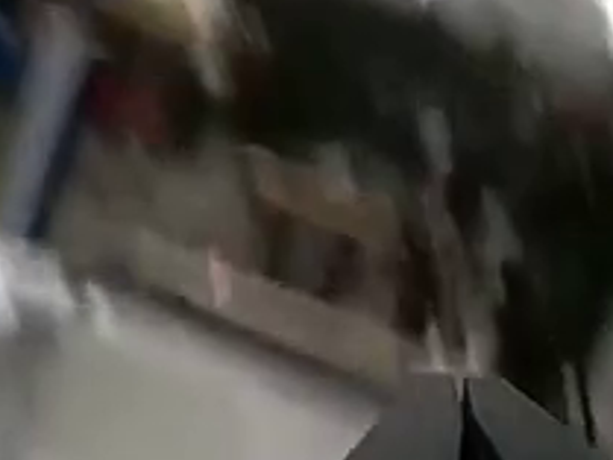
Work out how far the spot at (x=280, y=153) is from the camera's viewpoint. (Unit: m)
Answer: 3.4 meters.
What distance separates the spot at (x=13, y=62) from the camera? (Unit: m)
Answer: 4.0 meters.
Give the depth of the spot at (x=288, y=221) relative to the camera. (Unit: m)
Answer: 3.4 meters.
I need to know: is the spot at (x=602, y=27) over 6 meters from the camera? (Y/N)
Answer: N.
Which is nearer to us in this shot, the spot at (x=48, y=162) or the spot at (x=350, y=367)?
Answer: The spot at (x=350, y=367).
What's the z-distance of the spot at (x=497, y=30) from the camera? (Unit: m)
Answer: 3.2 meters.
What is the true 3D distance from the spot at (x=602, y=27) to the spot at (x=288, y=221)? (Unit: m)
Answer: 1.3 meters.
